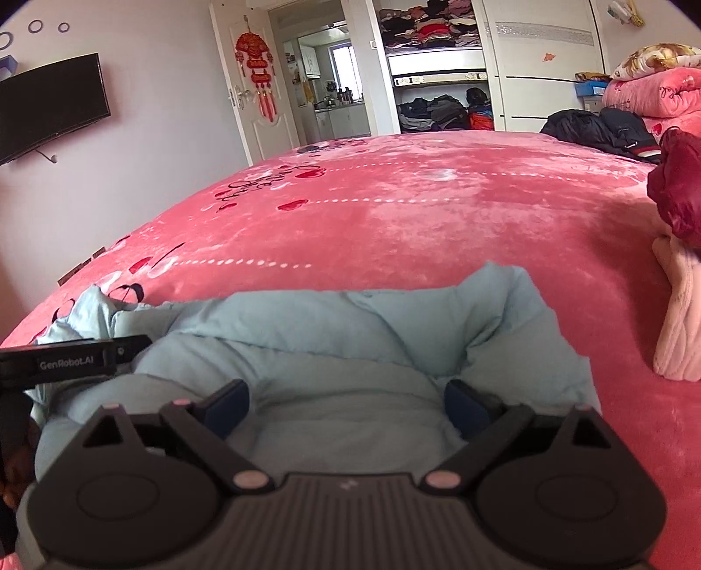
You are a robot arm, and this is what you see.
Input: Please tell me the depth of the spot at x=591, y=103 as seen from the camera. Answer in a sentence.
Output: The spot at x=591, y=103 is at a depth of 129.0 centimeters.
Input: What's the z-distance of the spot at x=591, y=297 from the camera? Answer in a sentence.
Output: The distance between the lens and the spot at x=591, y=297 is 20.5 centimeters.
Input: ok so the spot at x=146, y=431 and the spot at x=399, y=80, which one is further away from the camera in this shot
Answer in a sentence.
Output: Ranking the spot at x=146, y=431 and the spot at x=399, y=80 by depth, the farther comes out as the spot at x=399, y=80.
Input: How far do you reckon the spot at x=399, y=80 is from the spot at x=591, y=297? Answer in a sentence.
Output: A straight line from the spot at x=399, y=80 to the spot at x=591, y=297 would be 226.2 centimeters long.
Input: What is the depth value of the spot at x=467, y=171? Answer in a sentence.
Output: The spot at x=467, y=171 appears at a camera distance of 51.5 centimeters.
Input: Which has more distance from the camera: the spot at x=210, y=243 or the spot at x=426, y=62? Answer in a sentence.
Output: Seen from the camera, of the spot at x=426, y=62 and the spot at x=210, y=243 the further one is the spot at x=426, y=62.
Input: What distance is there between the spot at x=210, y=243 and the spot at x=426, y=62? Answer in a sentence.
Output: The distance separating the spot at x=210, y=243 and the spot at x=426, y=62 is roughly 213.6 centimeters.
